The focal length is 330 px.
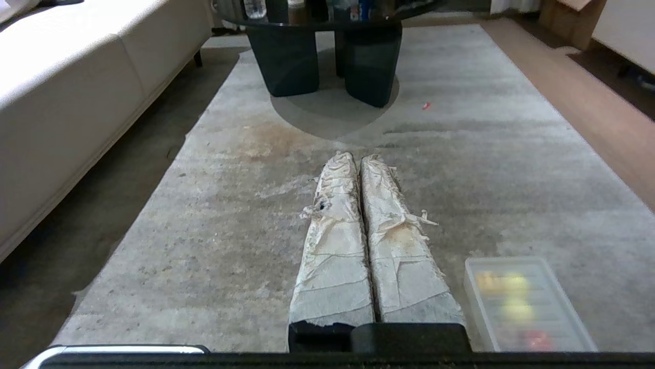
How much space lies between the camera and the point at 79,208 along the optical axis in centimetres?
106.8

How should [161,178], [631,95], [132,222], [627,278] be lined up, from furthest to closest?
[631,95]
[161,178]
[132,222]
[627,278]

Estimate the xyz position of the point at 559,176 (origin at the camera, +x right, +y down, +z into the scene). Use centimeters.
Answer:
(73.4, -2.9, 103.8)

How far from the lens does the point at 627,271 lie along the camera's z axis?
78.2cm

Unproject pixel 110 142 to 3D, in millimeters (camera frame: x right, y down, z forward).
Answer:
(-726, -141, 1090)

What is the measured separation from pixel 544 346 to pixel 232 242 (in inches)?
29.61

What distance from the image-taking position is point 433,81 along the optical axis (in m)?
1.576

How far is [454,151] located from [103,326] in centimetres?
114.4

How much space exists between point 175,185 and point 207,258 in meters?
0.361

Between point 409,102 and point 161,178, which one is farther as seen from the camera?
point 409,102

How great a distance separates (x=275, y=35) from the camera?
52.00 inches

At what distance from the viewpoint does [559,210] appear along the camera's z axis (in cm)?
93.4

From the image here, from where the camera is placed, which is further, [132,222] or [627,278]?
[132,222]

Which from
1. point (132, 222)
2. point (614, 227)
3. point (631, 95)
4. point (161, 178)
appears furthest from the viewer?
point (631, 95)

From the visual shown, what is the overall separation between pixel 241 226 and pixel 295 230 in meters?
0.164

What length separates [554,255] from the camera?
2.710 feet

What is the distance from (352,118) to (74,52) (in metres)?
0.939

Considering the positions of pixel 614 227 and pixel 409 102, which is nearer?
pixel 614 227

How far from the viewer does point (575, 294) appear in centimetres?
74.6

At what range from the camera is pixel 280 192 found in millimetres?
1062

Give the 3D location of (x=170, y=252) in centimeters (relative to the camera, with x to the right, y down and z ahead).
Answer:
(-44.0, 18.7, 91.3)

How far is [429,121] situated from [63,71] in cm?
120.2

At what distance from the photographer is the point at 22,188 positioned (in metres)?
0.779
